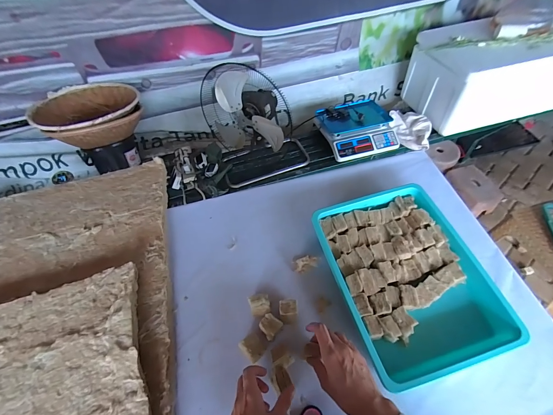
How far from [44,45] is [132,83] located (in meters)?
0.344

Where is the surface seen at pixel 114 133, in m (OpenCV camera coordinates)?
(-0.683, -0.312, 1.145)

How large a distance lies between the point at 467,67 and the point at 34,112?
187.9 centimetres

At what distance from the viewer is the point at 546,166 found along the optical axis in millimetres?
1684

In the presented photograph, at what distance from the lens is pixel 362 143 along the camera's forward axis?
1274 mm

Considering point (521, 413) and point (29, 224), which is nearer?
point (521, 413)

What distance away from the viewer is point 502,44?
3.803 ft

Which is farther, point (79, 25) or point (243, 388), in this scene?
point (79, 25)

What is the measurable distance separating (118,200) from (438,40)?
143.5cm

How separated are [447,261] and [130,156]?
1322 millimetres

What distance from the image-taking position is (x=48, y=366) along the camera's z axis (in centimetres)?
45.7

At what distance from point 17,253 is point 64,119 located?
87.1 cm

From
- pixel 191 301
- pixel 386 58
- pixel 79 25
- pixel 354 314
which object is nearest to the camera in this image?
pixel 354 314

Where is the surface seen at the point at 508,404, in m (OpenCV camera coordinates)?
(0.375, 0.318, 0.437)

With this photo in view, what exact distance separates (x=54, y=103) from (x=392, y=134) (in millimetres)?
1570

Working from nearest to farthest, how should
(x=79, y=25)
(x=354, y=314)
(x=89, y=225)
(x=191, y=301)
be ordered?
(x=354, y=314) → (x=191, y=301) → (x=89, y=225) → (x=79, y=25)

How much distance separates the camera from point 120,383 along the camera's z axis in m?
0.433

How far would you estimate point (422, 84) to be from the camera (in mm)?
1355

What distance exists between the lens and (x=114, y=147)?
1.225 meters

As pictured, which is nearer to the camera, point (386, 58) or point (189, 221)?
point (189, 221)

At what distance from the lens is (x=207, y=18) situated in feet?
3.981

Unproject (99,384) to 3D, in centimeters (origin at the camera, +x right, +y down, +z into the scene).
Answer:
(-28.6, 28.5, 43.7)

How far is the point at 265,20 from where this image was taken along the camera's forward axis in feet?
4.175
